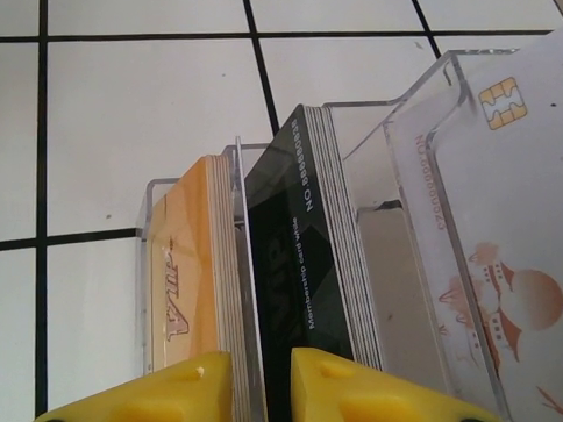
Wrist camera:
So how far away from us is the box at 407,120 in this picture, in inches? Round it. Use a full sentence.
The box at 407,120 has a depth from the camera of 4 inches.
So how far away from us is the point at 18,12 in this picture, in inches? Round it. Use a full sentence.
The point at 18,12 has a depth from the camera of 8 inches.
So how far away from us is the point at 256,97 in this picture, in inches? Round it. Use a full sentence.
The point at 256,97 has a depth from the camera of 8 inches.
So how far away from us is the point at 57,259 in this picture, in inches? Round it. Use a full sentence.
The point at 57,259 has a depth from the camera of 6 inches.
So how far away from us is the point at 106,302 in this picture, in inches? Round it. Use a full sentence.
The point at 106,302 has a depth from the camera of 6 inches.
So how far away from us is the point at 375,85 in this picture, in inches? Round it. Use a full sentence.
The point at 375,85 has a depth from the camera of 9 inches.
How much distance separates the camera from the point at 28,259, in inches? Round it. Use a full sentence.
From the viewpoint of this photo, the point at 28,259 is 6 inches away.
